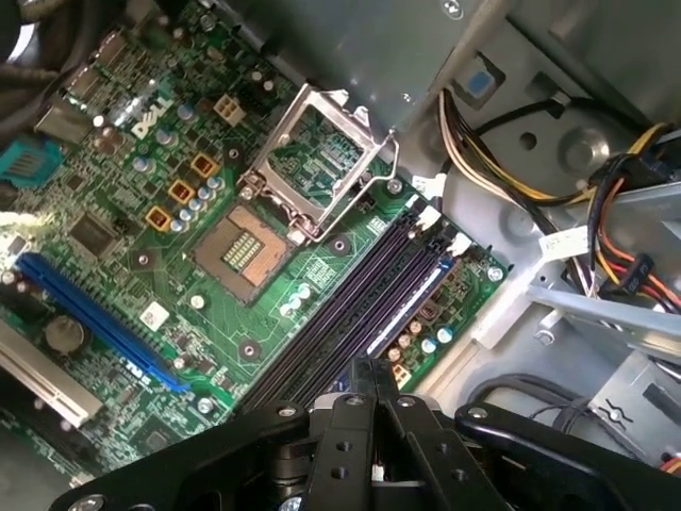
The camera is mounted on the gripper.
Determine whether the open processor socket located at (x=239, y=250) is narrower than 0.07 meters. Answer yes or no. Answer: Yes
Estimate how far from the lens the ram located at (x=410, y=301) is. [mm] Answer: 216
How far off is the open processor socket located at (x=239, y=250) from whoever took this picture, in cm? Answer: 22.5
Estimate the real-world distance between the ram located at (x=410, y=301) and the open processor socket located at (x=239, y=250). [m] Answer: 0.094
